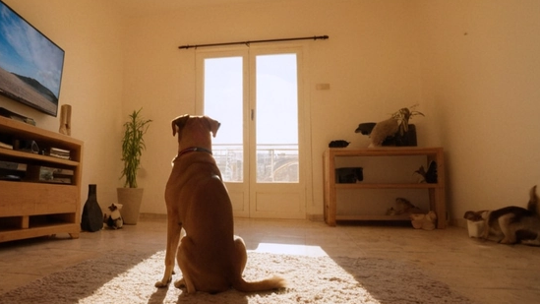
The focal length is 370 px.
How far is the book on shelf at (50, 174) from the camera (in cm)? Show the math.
Edges: (26, 172), (74, 178)
Real size ≈ 36.1 cm
Size in the image = √((74 - 26)² + (178 - 172)²) = 48 px
Depth = focal length × real size / size in the image = 370 × 36.1 / 48 = 278.3 cm
